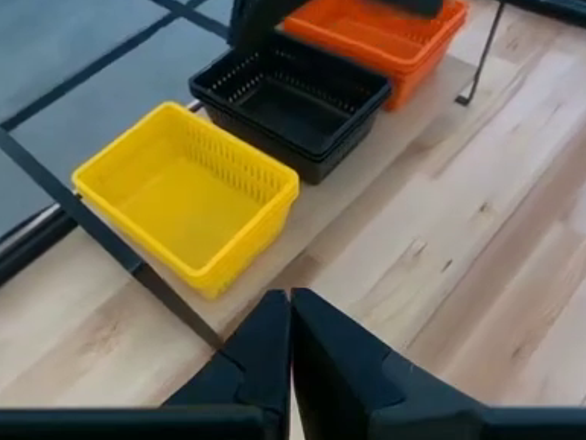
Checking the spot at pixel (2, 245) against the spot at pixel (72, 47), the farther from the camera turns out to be the spot at pixel (72, 47).
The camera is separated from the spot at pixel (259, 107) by 504 mm.
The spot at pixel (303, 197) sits 465 mm from the camera.
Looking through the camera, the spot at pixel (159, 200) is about 443 mm away.
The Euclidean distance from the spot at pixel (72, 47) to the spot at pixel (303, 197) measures 2064 mm.
